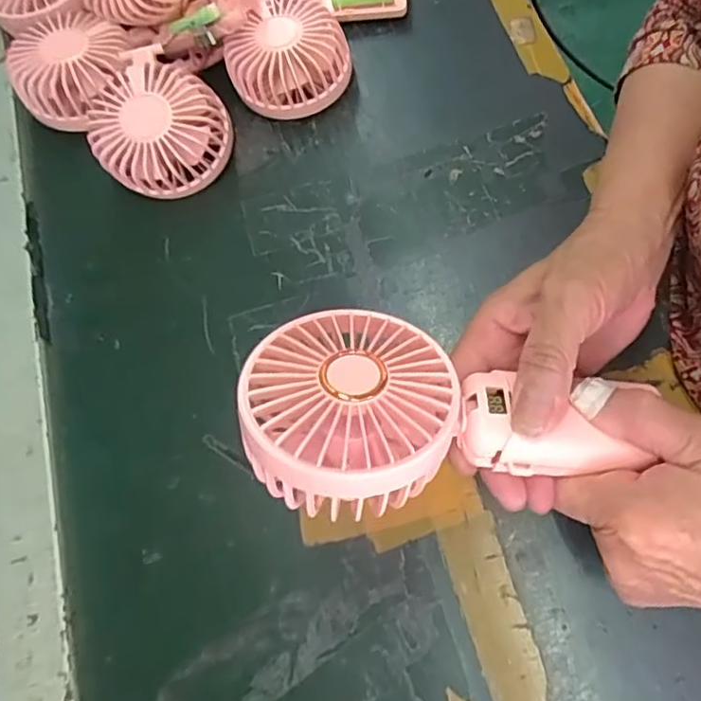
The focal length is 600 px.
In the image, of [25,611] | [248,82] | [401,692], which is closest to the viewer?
[401,692]

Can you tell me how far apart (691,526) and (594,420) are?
5.0 cm

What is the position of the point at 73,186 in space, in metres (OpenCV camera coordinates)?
(-0.195, -0.123, 0.454)

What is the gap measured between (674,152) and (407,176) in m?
0.180

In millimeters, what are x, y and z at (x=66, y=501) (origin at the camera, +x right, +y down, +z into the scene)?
(-155, 80, 385)

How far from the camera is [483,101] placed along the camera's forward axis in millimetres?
412

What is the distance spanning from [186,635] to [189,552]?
0.039 m

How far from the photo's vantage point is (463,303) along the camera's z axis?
37.4 cm

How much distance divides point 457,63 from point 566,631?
1.250 ft

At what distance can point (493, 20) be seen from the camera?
42.8 cm

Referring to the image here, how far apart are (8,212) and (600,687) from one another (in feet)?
1.536

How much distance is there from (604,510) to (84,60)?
1.443 ft

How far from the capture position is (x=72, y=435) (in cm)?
39.7

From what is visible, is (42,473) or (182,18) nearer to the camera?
(42,473)

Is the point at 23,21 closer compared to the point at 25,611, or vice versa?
the point at 25,611

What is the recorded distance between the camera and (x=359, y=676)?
0.337 metres

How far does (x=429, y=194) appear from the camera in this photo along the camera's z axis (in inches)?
15.74

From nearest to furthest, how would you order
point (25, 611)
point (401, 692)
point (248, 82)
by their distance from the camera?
point (401, 692) < point (25, 611) < point (248, 82)

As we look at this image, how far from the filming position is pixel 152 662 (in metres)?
0.359

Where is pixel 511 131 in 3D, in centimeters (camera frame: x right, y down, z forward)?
(11.6, -15.8, 39.9)

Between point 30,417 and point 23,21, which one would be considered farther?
point 23,21

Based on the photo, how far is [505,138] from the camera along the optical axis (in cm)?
39.8

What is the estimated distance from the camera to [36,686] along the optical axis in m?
0.360
